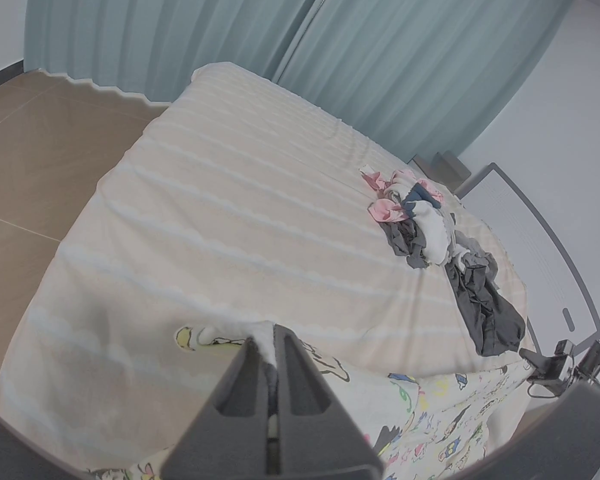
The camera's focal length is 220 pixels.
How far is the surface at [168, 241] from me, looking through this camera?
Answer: 230 mm
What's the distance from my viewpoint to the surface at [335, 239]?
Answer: 409 mm
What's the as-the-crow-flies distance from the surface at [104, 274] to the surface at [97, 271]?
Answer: 8 mm
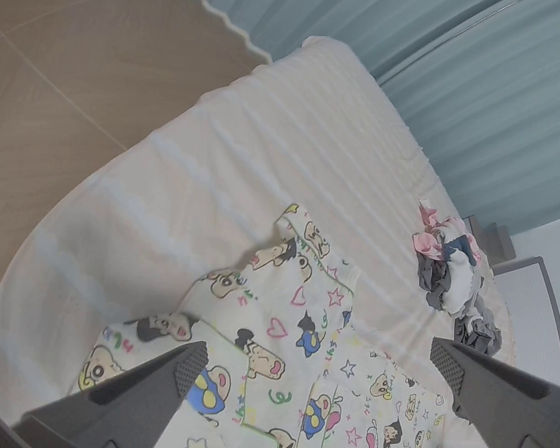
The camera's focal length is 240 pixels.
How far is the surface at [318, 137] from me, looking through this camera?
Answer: 438 mm
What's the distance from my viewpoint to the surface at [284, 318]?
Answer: 235 mm
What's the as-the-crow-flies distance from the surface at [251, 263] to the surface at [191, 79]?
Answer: 944 mm
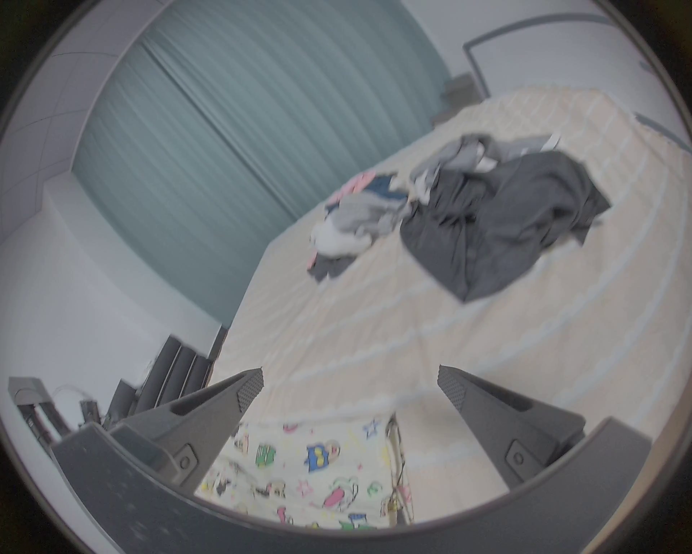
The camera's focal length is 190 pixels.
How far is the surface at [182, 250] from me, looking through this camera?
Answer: 1459 mm
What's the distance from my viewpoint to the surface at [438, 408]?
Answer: 168 mm
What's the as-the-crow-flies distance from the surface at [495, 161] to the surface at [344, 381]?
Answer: 569 mm
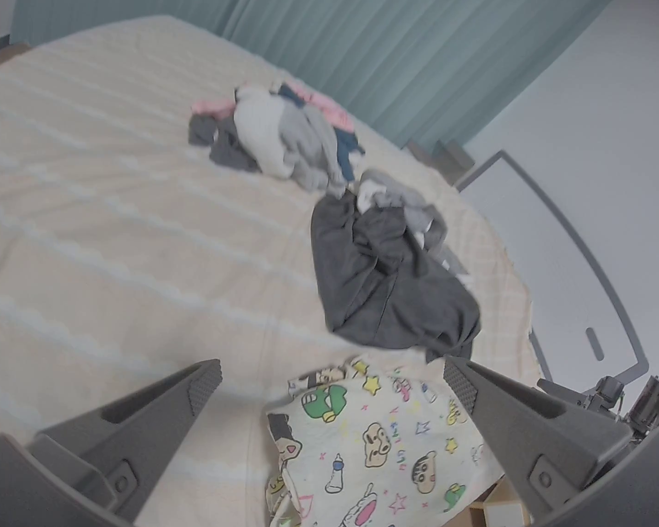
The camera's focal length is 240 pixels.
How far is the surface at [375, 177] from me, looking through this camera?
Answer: 535 mm
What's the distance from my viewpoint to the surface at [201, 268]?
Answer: 249 mm
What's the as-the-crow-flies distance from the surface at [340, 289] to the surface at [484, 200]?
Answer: 1427 mm
